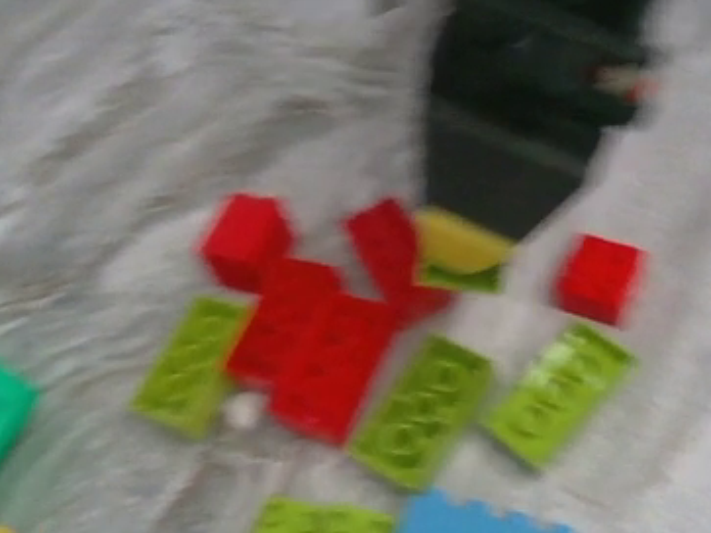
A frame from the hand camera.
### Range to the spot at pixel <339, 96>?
47.1 centimeters

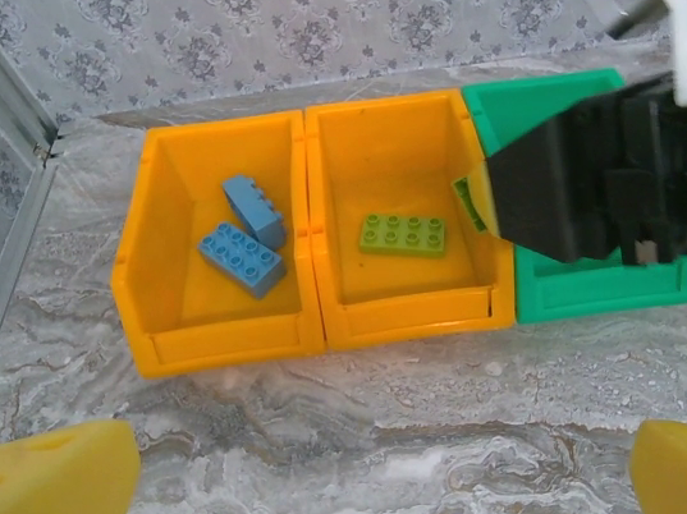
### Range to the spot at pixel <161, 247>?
36.2 centimeters

